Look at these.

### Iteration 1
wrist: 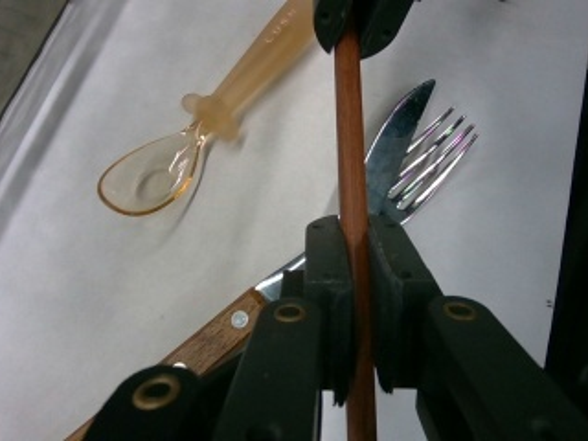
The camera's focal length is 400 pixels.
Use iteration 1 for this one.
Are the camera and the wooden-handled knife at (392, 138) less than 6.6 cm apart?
no
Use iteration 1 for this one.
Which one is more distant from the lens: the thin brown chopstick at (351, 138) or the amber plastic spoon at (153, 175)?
amber plastic spoon

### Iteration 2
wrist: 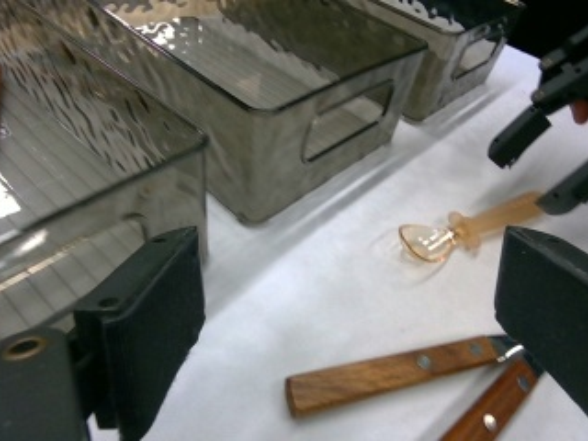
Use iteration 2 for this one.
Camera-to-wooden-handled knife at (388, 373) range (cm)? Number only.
16.9
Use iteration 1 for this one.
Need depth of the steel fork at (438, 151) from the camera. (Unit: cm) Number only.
16.9

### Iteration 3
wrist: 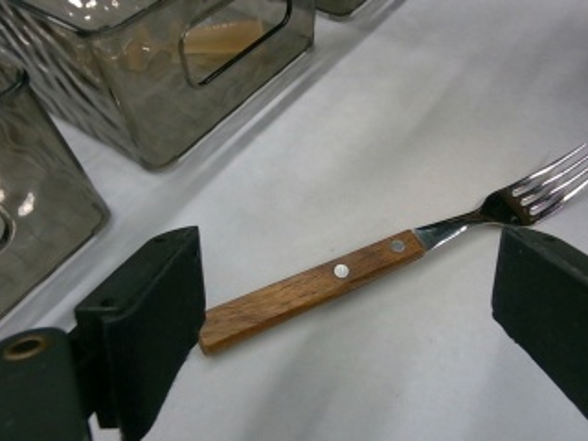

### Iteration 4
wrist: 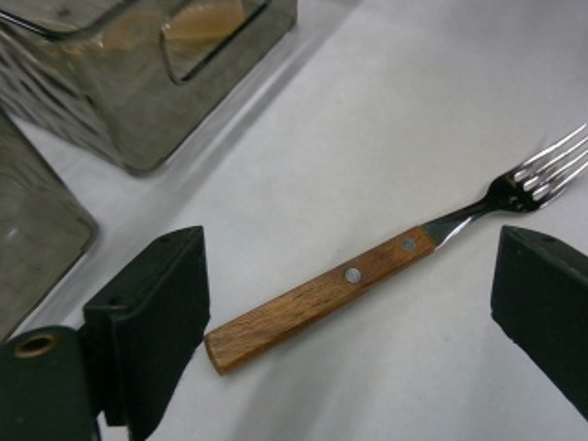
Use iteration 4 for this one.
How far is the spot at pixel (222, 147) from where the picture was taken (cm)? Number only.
20.6
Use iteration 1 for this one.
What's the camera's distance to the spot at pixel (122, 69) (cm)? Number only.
18.5
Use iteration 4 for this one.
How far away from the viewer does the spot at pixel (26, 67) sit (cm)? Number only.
16.0
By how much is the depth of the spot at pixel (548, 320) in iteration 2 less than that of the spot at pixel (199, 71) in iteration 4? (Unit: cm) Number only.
11.4
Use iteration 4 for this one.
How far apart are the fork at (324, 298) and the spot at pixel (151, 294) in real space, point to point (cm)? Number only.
9.2
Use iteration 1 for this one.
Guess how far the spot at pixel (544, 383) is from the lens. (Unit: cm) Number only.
5.0
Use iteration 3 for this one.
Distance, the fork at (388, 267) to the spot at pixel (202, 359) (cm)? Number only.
8.2
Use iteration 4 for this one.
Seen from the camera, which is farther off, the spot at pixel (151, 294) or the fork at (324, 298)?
fork at (324, 298)
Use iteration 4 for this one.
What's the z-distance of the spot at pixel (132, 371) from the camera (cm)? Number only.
6.6
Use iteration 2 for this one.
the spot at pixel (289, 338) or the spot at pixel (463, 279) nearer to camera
spot at pixel (289, 338)
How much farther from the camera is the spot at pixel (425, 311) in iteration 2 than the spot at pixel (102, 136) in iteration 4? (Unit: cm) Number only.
2.7
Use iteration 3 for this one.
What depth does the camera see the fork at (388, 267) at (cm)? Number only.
16.4
